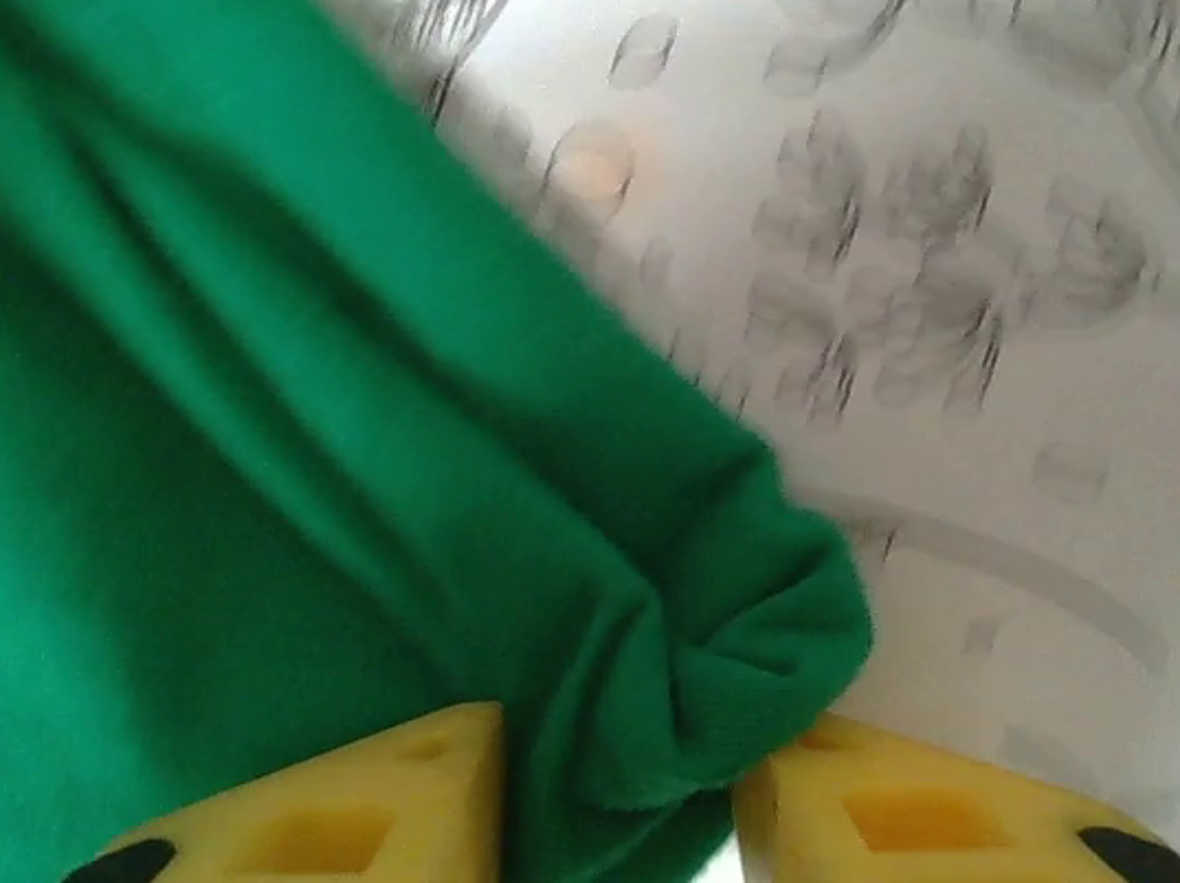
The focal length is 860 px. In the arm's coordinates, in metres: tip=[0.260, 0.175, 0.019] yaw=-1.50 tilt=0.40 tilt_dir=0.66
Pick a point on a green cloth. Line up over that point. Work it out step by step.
Green cloth: at (288, 462)
Where the gripper would land: (621, 739)
Gap right in the picture: about -0.037 m
Gap up in the picture: about 0.030 m
Picture right, in the arm's axes = (cos(yaw), sin(yaw)) = (cos(-1.50), sin(-1.50)) = (0.071, -0.997)
Picture up, in the arm's axes = (-sin(yaw), cos(yaw)) = (0.997, 0.071)
Move = gap right * picture right + gap up * picture up = -0.037 * (0.071, -0.997) + 0.030 * (0.997, 0.071) = (0.027, 0.039) m
New position = tip + move = (0.260, 0.175) + (0.027, 0.039) = (0.287, 0.214) m
Length of the move = sqrt(0.027^2 + 0.039^2) = 0.047 m
Lined up before the move (within 0.02 m)? 0.047 >= 0.02, so no
